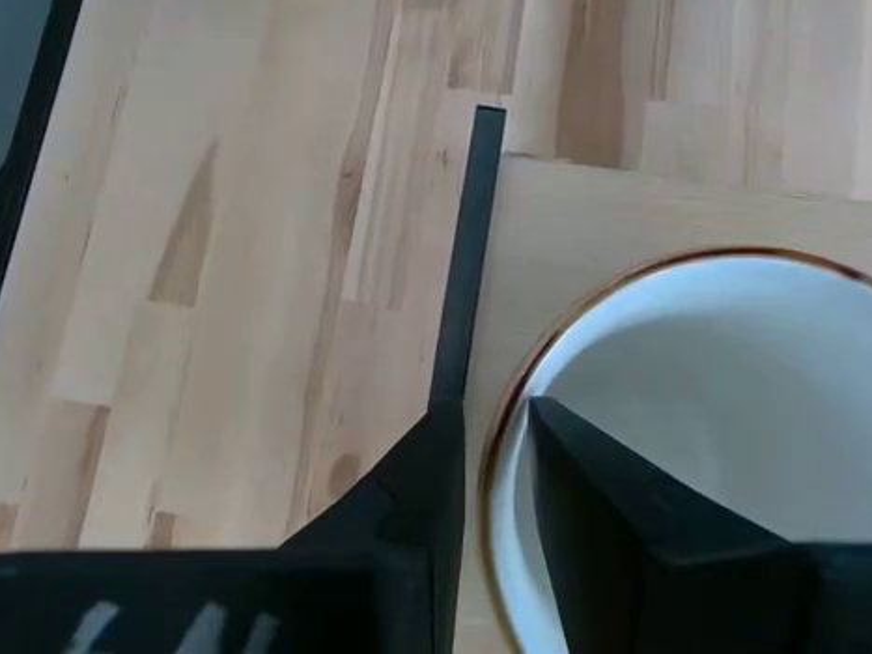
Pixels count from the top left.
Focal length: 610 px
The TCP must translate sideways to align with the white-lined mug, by 59 mm right.
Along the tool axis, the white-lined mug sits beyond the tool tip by 25 mm.
